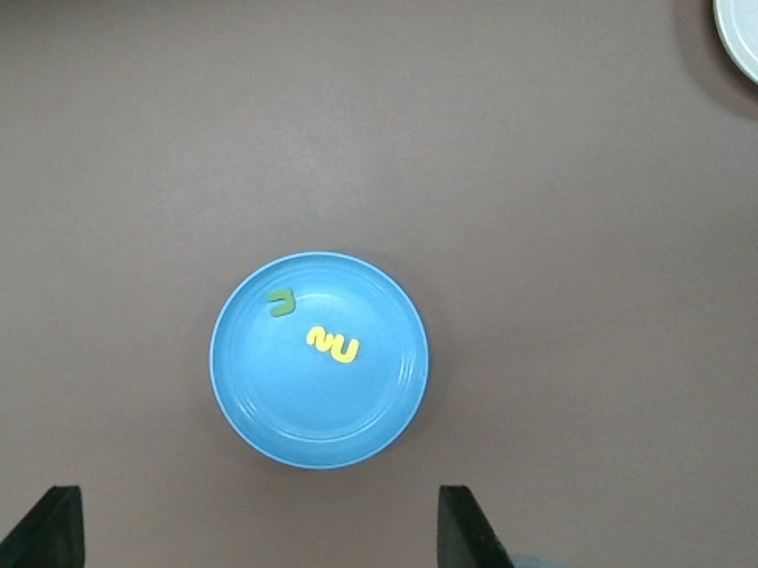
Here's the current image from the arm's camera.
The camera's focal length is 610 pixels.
Width-wise, the blue plate comes in at 19.5 centimeters.
The camera sees the blue plate at a depth of 55.9 centimeters.
